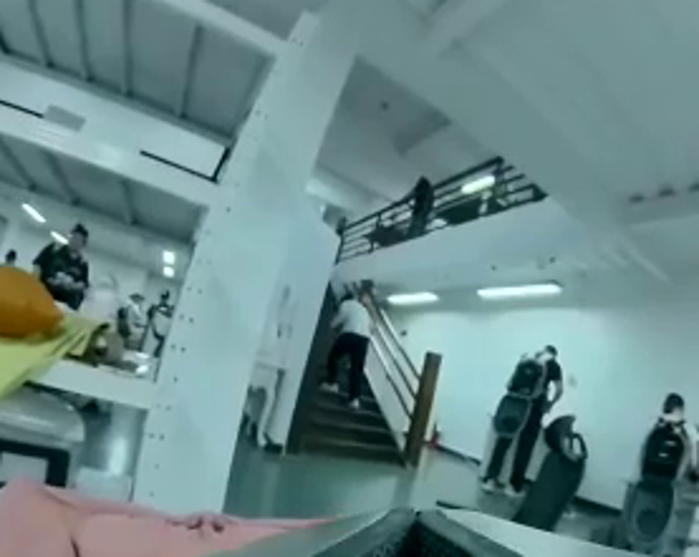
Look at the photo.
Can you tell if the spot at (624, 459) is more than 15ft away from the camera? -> no
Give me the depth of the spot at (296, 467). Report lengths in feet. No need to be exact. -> 9
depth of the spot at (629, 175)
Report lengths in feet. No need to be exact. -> 7
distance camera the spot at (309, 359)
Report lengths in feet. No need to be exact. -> 11
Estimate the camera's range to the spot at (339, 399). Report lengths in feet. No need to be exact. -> 11
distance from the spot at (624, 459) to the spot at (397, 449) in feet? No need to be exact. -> 7
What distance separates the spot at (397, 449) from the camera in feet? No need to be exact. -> 12
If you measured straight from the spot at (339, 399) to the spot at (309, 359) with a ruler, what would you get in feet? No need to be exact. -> 2
